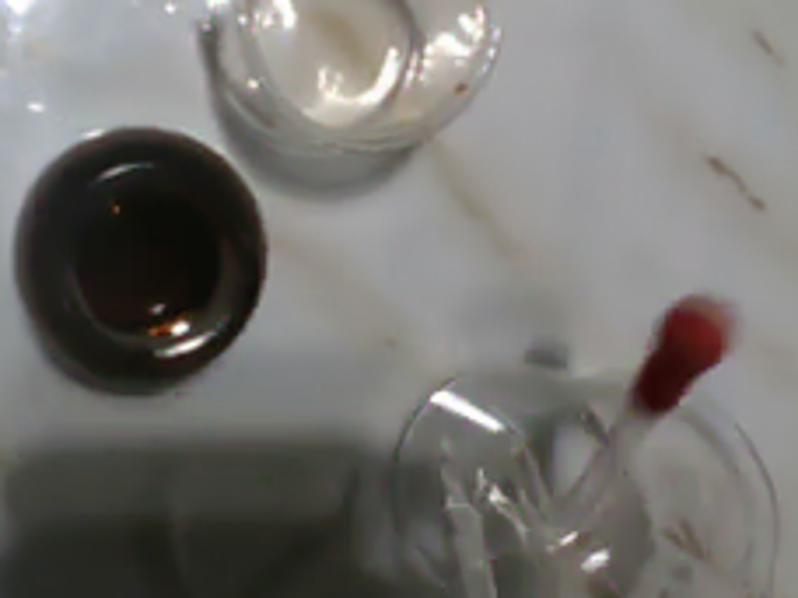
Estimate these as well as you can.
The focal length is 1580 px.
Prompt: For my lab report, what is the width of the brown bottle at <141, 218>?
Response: Roughly 5.1cm.

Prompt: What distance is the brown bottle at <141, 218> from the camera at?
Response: Roughly 32.4cm.

